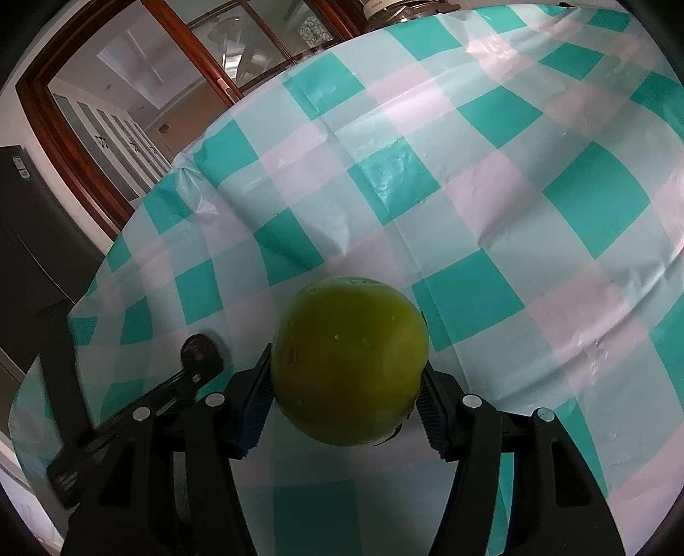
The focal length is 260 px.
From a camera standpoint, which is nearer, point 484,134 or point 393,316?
point 393,316

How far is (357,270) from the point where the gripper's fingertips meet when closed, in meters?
0.087

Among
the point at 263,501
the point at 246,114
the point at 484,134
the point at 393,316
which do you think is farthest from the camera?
the point at 246,114

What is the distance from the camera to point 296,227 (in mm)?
214

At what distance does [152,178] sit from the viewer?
1.717 m

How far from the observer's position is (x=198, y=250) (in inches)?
9.78

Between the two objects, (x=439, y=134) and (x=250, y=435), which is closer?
(x=250, y=435)

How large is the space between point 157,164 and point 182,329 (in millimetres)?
2899

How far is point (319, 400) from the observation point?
0.263ft

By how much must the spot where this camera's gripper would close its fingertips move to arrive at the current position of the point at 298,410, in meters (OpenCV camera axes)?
(-0.017, 0.008, -0.045)

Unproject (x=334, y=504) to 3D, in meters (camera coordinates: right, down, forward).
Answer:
(-0.004, 0.110, 0.097)

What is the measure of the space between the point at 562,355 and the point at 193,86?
476.7cm

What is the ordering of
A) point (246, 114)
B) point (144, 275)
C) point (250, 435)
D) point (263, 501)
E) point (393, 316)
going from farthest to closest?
1. point (144, 275)
2. point (246, 114)
3. point (263, 501)
4. point (393, 316)
5. point (250, 435)

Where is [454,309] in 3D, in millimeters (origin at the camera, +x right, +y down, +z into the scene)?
(63, 15, 140)

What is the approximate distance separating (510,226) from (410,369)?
119mm

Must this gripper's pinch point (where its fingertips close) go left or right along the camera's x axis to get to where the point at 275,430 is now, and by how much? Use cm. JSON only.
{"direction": "left", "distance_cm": 4.4}

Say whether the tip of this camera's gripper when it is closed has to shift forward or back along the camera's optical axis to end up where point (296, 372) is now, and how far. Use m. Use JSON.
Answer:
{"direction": "back", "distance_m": 0.045}

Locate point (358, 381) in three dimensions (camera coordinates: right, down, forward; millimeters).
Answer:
(5, 31, 79)

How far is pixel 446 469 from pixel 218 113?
4.260 metres

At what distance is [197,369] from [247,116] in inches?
8.89

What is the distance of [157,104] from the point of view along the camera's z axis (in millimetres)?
2547

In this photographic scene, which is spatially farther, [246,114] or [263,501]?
[246,114]

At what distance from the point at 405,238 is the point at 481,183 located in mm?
72

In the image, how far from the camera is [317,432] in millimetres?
85

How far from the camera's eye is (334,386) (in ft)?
0.260

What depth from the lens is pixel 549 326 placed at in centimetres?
10.0

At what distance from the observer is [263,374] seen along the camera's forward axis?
0.305ft
